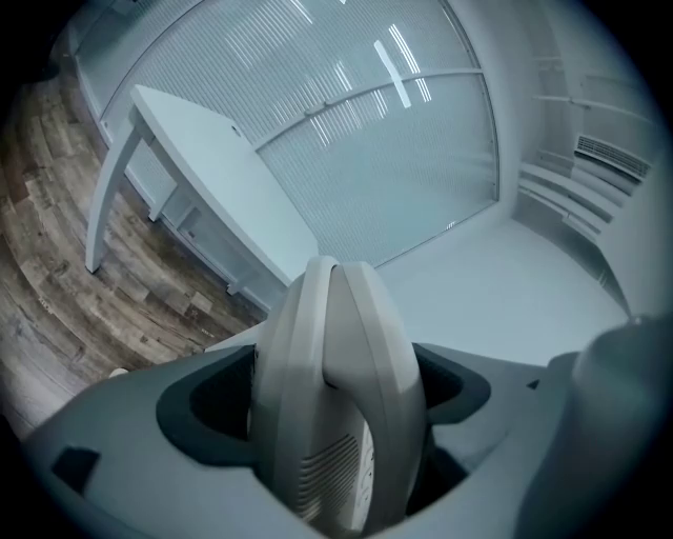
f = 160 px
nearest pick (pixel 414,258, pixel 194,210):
Pixel 194,210.
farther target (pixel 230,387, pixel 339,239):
Pixel 339,239.
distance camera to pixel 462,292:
91 cm.
